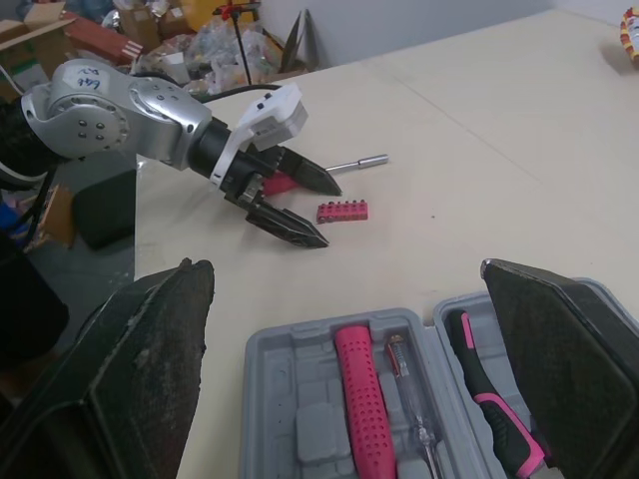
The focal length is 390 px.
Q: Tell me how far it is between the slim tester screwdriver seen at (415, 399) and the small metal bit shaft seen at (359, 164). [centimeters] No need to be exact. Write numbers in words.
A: twenty-seven centimetres
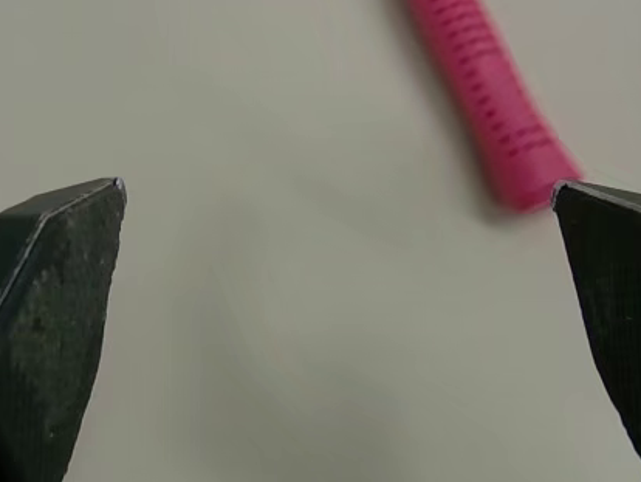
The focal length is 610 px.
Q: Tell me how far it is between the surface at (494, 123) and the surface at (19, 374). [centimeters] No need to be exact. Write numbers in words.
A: fifteen centimetres
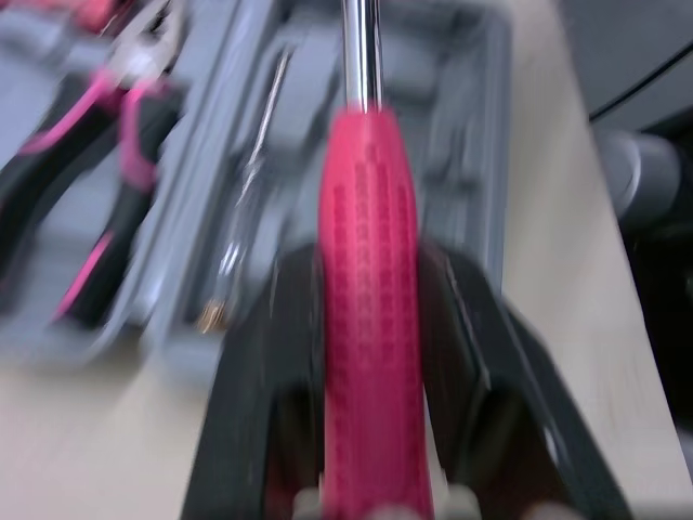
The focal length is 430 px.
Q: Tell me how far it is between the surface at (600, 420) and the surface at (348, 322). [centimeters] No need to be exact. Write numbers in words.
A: fifteen centimetres
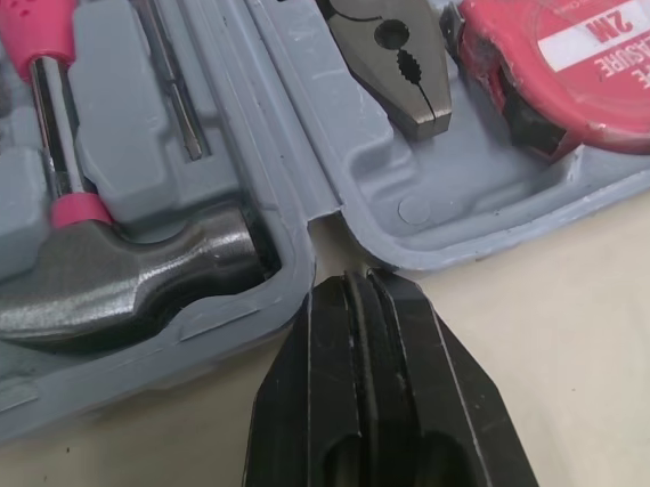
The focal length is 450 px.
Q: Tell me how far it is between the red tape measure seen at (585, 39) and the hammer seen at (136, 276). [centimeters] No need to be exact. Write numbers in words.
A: eleven centimetres
